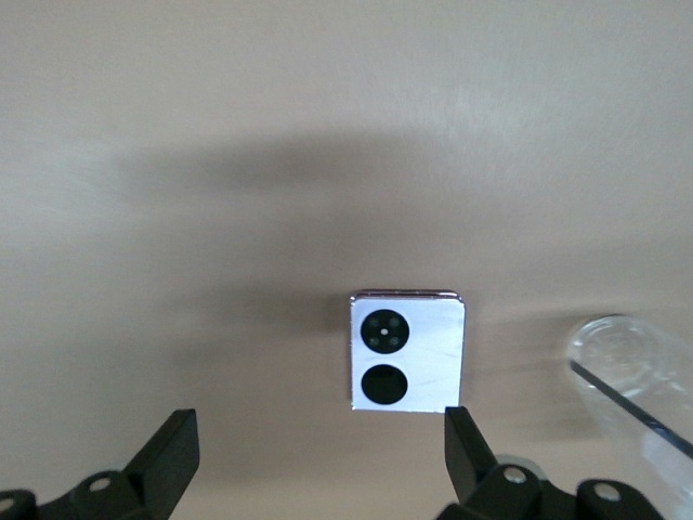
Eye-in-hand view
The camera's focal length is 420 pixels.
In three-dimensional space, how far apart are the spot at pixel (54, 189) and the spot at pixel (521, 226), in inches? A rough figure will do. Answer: 12 inches.
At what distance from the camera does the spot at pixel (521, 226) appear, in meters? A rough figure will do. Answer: 0.27 meters.
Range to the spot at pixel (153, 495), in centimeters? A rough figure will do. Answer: 11 centimeters.
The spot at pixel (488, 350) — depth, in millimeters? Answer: 291 millimeters.
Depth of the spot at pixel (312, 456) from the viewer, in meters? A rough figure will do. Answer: 0.33 meters.
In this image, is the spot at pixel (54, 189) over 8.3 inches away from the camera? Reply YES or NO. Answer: YES.
